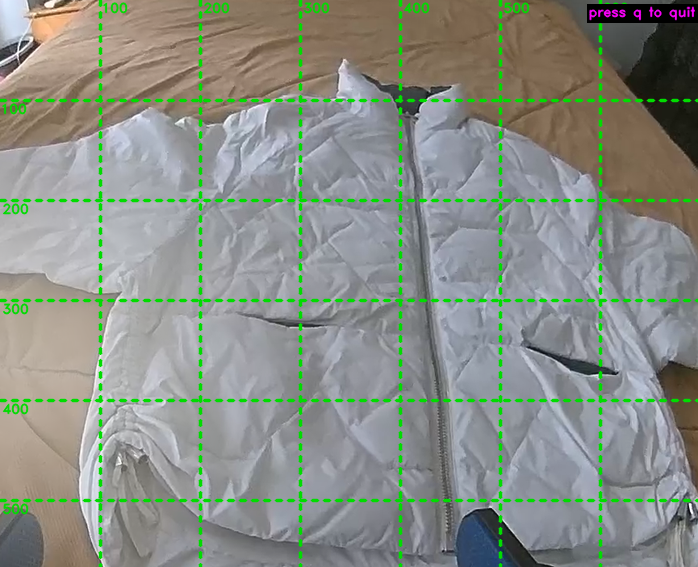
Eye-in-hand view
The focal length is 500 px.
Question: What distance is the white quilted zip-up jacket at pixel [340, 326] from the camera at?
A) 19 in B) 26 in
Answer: A) 19 in

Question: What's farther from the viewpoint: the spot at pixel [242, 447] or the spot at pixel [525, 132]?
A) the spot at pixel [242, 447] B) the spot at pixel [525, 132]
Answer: B) the spot at pixel [525, 132]

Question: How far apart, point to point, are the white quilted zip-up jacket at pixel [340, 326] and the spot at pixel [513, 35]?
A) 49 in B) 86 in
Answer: A) 49 in

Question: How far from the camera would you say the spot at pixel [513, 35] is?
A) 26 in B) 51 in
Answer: B) 51 in

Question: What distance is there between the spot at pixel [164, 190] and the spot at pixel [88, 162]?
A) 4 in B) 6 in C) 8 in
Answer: B) 6 in

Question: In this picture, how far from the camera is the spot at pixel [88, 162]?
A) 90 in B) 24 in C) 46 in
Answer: B) 24 in

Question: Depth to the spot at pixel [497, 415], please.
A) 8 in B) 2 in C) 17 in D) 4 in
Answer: C) 17 in

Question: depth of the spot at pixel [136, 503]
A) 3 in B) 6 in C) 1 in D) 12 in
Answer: D) 12 in

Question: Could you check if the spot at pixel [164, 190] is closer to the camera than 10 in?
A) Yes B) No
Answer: B) No

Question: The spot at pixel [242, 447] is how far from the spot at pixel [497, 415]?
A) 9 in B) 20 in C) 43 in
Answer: A) 9 in

